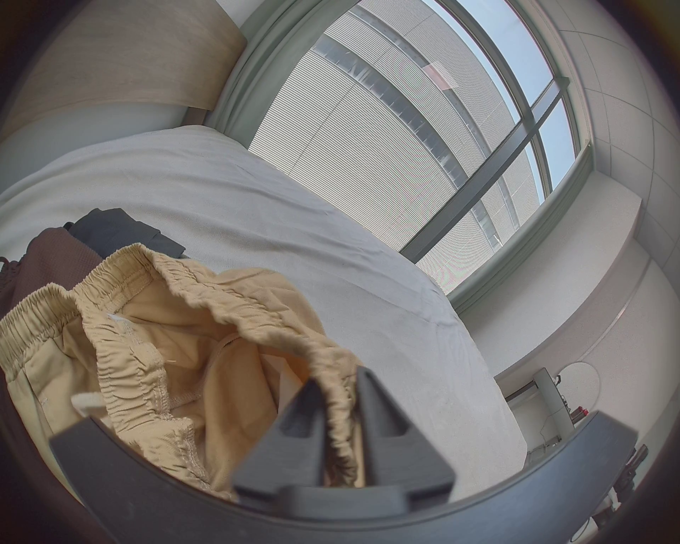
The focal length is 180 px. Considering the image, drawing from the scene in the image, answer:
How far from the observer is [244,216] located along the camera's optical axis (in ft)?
1.211

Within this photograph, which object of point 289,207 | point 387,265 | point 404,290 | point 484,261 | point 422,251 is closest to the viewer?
point 289,207

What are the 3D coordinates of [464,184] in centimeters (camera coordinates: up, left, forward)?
(68.7, -97.9, 117.9)

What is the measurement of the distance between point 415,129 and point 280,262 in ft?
3.925

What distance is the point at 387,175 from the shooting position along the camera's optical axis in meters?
1.091

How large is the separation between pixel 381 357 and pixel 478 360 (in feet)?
2.876

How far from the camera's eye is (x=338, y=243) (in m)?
0.615

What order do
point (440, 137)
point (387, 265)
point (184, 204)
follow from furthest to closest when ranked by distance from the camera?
point (440, 137), point (387, 265), point (184, 204)

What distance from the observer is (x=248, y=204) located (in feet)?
1.348

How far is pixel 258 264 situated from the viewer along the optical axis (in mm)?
303

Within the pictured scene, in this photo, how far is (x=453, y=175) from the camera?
113.4cm

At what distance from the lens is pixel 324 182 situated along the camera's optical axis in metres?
1.063

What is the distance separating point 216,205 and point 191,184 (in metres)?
0.090

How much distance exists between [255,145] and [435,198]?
126.8 centimetres

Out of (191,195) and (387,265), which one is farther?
(387,265)

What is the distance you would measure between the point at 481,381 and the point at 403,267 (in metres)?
0.706

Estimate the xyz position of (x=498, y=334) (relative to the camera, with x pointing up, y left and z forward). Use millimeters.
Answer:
(-638, -1642, 1457)

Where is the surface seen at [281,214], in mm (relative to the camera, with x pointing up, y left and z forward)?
(162, 162, 495)

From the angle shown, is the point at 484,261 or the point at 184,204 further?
the point at 484,261

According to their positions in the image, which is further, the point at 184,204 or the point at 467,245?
the point at 467,245

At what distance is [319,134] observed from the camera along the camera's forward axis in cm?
88.1

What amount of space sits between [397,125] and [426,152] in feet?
0.902

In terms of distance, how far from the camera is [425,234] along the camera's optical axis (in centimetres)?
136.5
